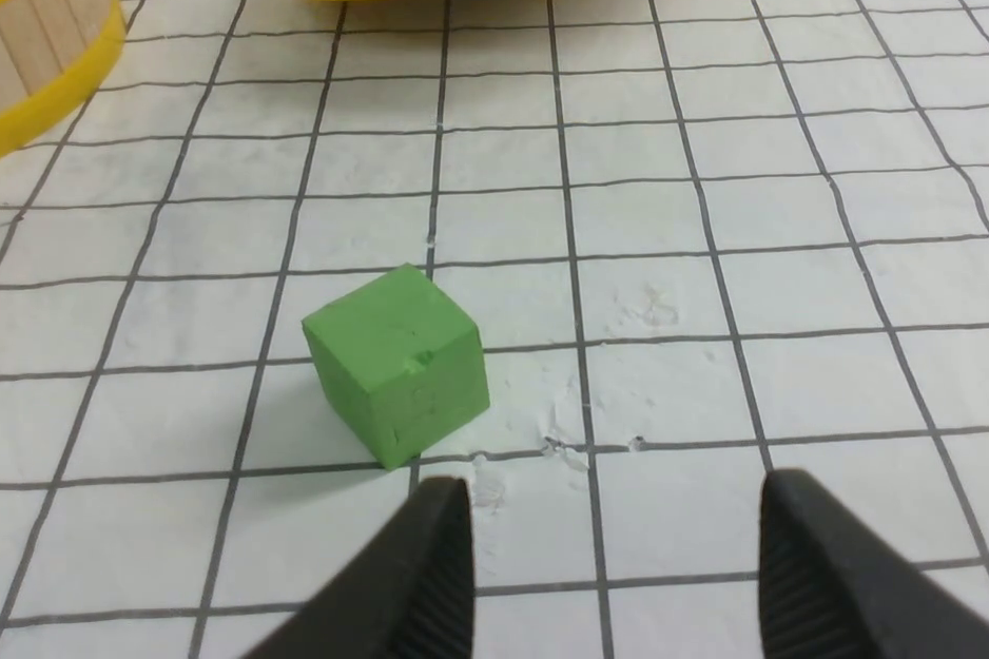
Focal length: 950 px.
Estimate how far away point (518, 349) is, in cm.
28.8
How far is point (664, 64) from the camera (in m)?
0.403
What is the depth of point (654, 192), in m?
0.341
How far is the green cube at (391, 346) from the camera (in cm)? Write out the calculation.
True size ≈ 4.6 cm
Edge pixels: (354, 290), (448, 434)
Apparent size = sqrt((448 - 354)^2 + (434 - 290)^2) = 172 px
Depth = focal length * true size / apparent size = 950 * 4.6 / 172 = 25.4 cm
